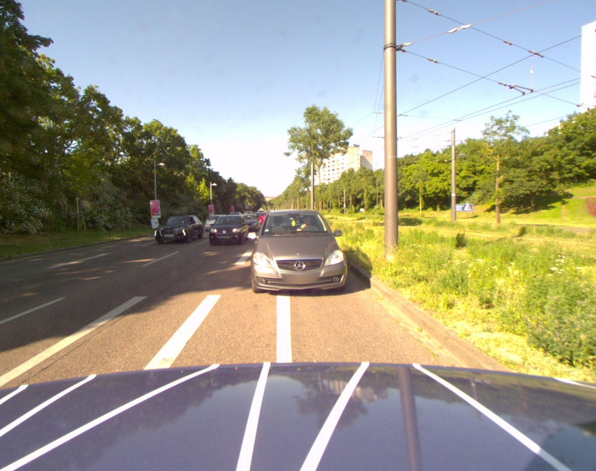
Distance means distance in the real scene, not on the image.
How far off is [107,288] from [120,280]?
874mm

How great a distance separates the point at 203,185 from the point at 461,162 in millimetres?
43713

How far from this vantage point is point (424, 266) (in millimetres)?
6484

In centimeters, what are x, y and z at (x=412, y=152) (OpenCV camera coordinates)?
(2318, -1733, 6227)

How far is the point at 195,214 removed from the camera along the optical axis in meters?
44.1

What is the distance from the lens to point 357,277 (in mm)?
6768

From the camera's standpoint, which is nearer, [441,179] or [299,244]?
[299,244]

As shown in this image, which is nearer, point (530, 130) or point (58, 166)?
point (530, 130)

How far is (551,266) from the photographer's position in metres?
7.37

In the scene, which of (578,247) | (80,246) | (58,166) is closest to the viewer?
(578,247)

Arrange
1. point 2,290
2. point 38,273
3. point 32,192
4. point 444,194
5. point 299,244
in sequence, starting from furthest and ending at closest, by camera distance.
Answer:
point 444,194 → point 32,192 → point 38,273 → point 2,290 → point 299,244

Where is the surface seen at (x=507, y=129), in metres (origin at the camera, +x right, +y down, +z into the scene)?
(13.80, -7.13, 20.69)

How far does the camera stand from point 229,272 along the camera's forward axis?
8.19 metres

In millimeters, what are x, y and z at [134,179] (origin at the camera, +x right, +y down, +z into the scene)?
(-16830, -5713, 27655)

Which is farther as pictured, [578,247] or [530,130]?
[530,130]

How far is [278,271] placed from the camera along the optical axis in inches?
203

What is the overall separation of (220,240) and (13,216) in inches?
459

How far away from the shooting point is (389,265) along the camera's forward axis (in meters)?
7.28

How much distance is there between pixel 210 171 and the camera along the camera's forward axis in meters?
55.8

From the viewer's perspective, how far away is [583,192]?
3933 centimetres

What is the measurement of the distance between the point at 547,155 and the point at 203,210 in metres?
45.2

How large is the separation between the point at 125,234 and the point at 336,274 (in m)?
20.2

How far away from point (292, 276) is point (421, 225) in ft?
70.1
